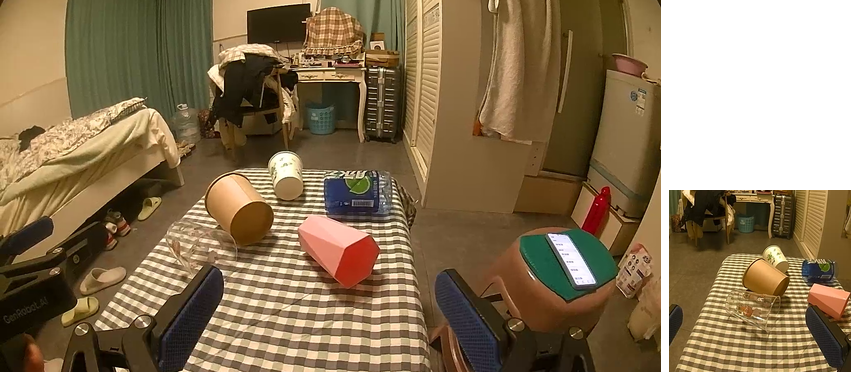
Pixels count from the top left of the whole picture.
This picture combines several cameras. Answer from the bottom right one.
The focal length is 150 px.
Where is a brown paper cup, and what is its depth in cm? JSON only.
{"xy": [765, 278], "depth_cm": 33.2}
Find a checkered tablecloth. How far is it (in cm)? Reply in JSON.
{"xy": [749, 364], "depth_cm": 20.7}
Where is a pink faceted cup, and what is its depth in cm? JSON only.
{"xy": [829, 300], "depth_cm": 28.3}
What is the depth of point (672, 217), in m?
2.573
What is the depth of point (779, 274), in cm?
33.4
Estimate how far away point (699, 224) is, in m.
1.779
